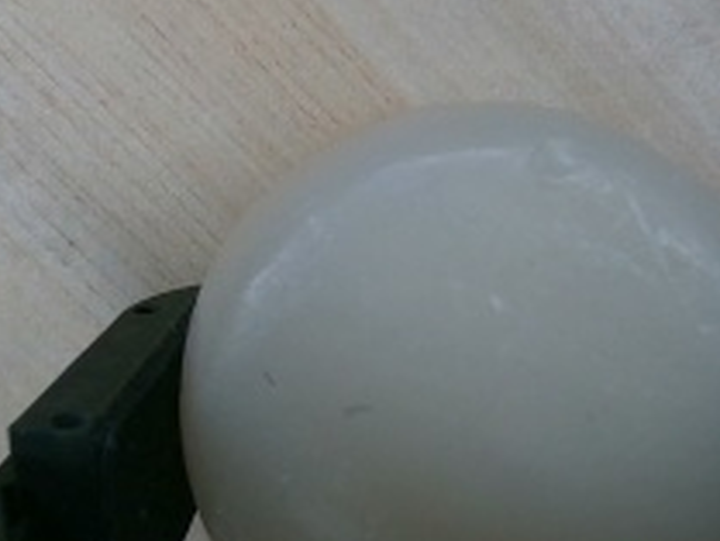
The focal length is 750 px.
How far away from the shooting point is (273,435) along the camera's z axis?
0.214 feet

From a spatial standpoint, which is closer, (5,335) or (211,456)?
(211,456)

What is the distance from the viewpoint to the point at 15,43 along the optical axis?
10.3 centimetres

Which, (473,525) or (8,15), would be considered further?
(8,15)

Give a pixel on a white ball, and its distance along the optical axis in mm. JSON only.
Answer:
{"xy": [480, 394], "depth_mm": 63}

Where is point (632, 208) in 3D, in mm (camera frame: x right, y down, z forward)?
(23, -5, 62)

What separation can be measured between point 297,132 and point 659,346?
59 millimetres

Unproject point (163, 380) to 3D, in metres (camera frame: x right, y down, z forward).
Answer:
(-0.019, 0.011, 0.075)

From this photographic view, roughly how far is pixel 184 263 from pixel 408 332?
0.176 feet

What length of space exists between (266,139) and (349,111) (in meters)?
0.012

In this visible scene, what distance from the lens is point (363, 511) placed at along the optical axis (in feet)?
0.215

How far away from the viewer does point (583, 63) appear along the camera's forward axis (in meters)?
0.102

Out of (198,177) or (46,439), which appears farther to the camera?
(198,177)

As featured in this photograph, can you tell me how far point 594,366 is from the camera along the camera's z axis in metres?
0.063

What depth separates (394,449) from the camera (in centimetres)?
6.4

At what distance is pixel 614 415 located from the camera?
0.207 ft

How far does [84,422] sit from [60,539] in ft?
0.036

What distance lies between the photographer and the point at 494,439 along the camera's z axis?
2.49 inches
